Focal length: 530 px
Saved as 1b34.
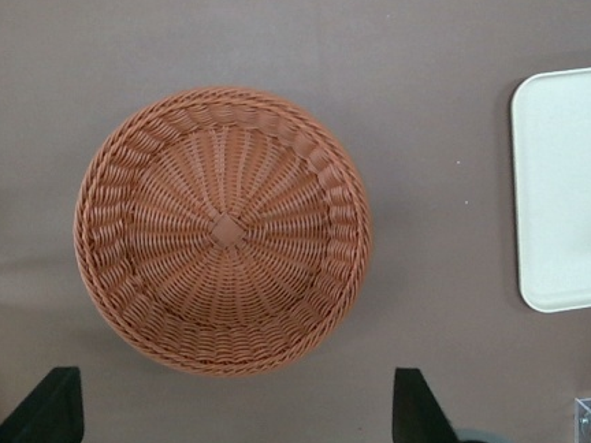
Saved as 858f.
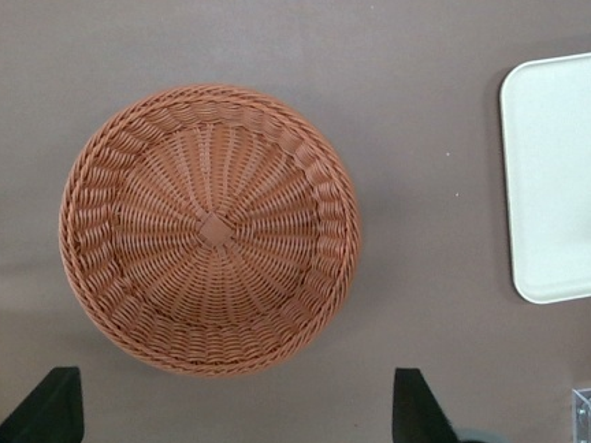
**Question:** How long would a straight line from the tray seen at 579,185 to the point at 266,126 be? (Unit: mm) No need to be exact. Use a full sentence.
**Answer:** distance from the tray seen at 579,185 to the point at 266,126 is roughly 348 mm

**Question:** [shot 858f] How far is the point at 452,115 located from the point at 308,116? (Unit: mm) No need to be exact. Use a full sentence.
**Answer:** From the point at 452,115 to the point at 308,116 it is 152 mm.

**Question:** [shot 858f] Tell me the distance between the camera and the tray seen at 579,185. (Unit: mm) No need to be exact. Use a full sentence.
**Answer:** The tray seen at 579,185 is at a depth of 583 mm.

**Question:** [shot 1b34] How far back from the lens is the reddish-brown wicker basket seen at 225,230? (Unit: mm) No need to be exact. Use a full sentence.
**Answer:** From the lens, the reddish-brown wicker basket seen at 225,230 is about 564 mm away.

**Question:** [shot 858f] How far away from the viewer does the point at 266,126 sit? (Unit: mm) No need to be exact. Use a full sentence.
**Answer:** From the lens, the point at 266,126 is about 525 mm away.

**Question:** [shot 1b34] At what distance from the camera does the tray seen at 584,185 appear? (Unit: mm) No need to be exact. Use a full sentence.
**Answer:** The range from the camera to the tray seen at 584,185 is 590 mm.

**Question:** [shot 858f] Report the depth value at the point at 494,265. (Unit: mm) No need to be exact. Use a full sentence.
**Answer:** The distance from the camera to the point at 494,265 is 599 mm.

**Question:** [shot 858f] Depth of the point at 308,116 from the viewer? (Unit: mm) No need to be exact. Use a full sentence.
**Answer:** The distance between the lens and the point at 308,116 is 553 mm.

